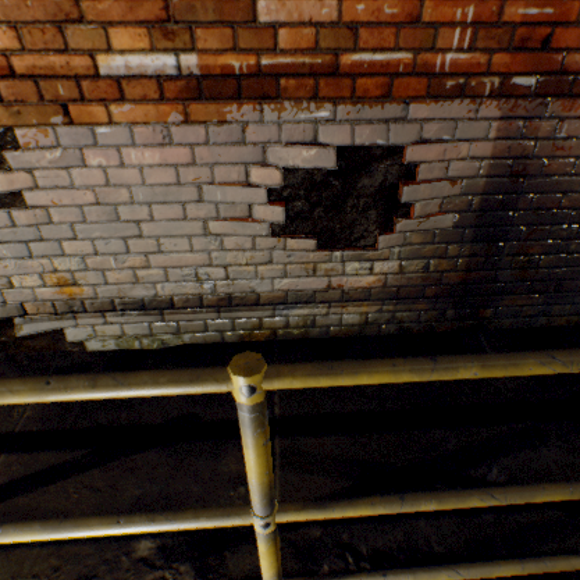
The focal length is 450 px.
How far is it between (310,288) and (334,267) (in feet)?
0.61

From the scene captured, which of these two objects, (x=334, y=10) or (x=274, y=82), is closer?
(x=334, y=10)

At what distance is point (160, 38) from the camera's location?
1.70 m

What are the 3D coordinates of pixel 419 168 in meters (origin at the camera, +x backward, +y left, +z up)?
(-2.02, -0.61, 0.56)

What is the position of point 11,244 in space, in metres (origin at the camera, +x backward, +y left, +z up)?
(-2.25, 1.34, 0.23)

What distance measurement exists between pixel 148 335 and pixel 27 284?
662 mm

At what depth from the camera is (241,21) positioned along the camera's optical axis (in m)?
1.67

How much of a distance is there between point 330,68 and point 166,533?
1.98m

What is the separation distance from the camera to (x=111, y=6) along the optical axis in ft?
5.37

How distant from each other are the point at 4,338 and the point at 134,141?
1469 mm

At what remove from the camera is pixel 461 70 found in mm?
1782

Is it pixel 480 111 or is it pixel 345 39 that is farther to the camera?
pixel 480 111

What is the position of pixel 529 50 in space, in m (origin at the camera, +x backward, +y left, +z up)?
(-1.74, -0.98, 0.98)

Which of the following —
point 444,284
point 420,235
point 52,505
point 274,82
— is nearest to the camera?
point 274,82

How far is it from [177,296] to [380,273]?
1.12 m

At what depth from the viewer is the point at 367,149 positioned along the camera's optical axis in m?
1.99

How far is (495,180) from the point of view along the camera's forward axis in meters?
2.10

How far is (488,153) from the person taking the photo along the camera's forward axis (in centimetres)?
201

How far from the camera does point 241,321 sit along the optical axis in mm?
2610

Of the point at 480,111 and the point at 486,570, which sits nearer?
the point at 486,570

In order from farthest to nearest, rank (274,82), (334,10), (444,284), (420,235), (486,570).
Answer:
(444,284) → (420,235) → (274,82) → (334,10) → (486,570)

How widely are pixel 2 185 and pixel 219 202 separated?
0.93 meters

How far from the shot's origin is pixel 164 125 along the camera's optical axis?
1.92 meters
